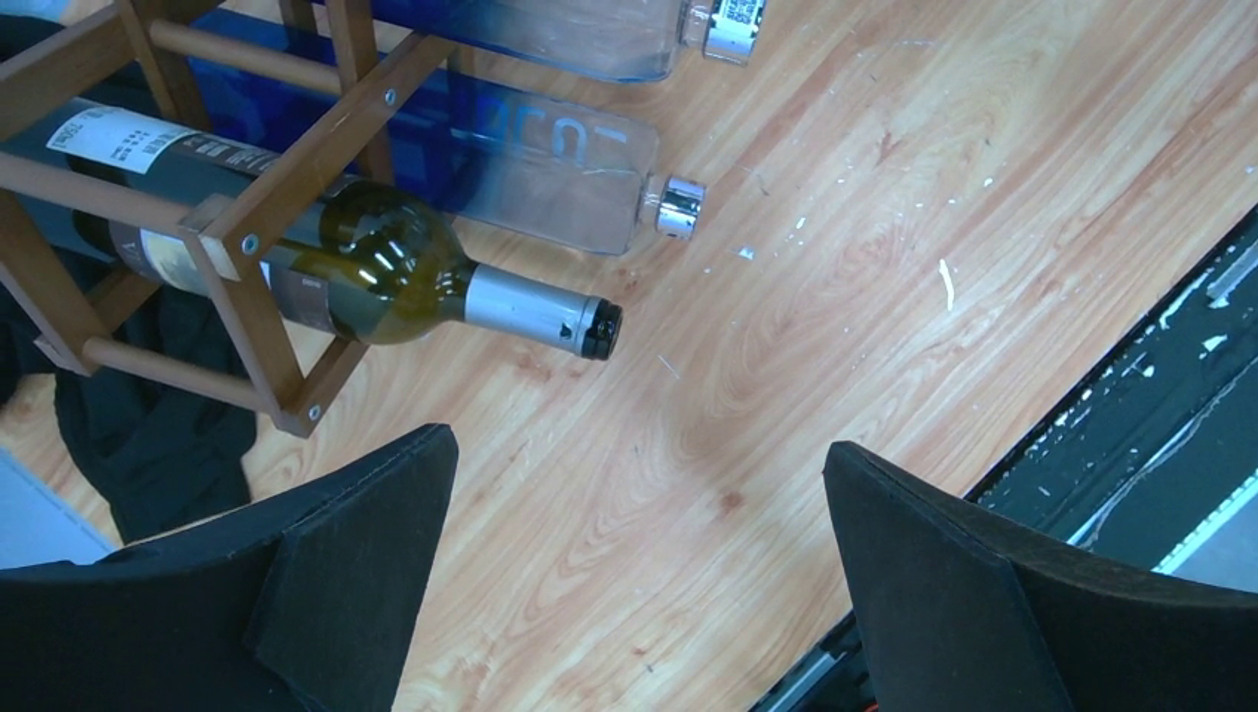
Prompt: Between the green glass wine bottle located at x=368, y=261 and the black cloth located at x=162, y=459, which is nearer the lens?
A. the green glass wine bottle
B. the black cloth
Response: A

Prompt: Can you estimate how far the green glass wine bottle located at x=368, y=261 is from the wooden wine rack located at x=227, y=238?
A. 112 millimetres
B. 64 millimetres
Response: B

